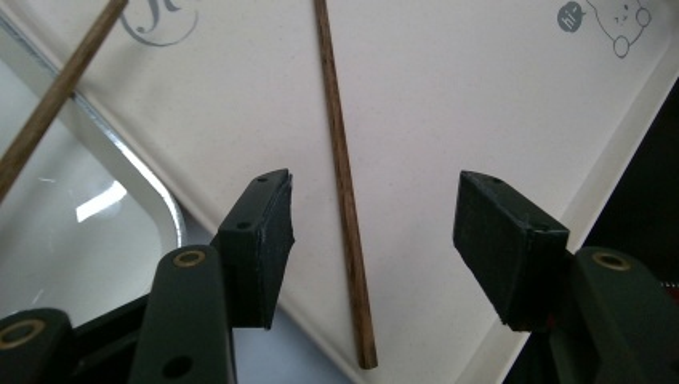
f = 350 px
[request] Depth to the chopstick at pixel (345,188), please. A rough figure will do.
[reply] About 15 cm.
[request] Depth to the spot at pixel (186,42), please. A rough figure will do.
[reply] About 14 cm.
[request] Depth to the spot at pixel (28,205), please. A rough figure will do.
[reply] About 11 cm.
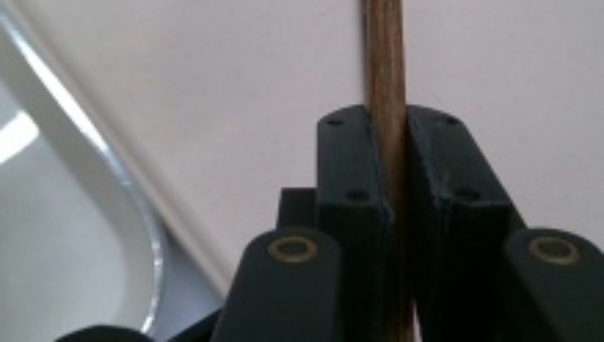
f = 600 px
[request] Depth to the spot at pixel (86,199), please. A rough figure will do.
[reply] About 16 cm.
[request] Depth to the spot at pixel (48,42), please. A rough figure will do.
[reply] About 16 cm.
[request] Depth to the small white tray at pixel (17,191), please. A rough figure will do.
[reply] About 16 cm.
